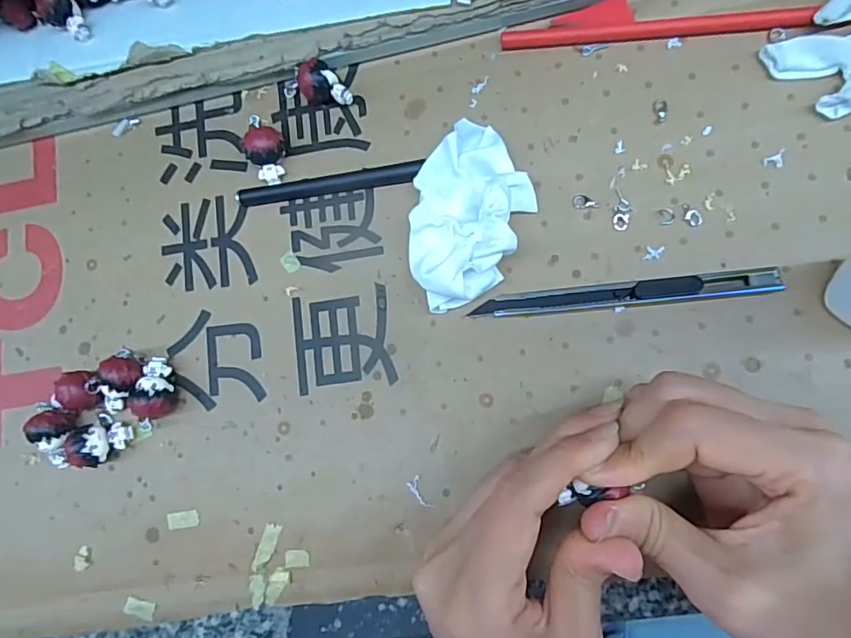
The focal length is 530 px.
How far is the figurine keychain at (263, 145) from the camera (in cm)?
27.3
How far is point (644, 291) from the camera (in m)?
0.24
